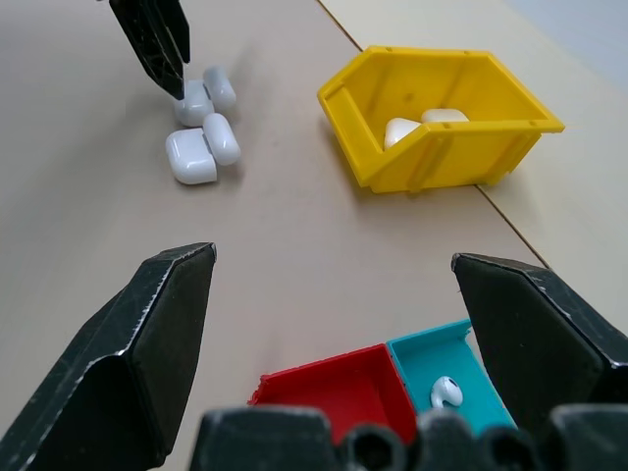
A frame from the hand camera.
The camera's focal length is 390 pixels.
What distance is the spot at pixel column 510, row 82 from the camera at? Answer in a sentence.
The depth is 13.7 inches.
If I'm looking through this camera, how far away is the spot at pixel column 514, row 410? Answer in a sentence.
I'd say 2.9 inches.
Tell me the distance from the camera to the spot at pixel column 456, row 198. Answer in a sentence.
That's 13.5 inches.
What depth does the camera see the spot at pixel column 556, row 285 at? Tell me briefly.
About 2.7 inches.
